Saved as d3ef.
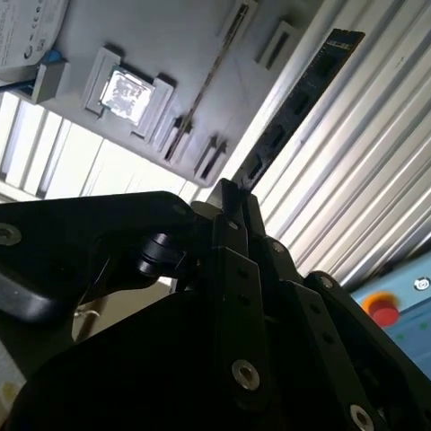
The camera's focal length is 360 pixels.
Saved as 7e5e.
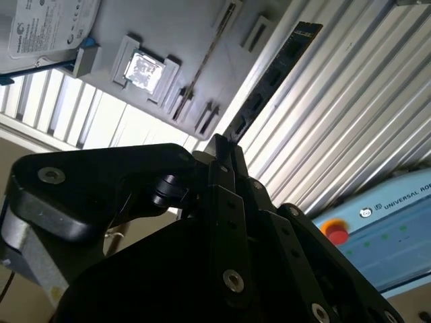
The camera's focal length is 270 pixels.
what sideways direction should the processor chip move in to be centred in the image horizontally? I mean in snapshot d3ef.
right

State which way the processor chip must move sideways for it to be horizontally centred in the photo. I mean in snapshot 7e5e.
right

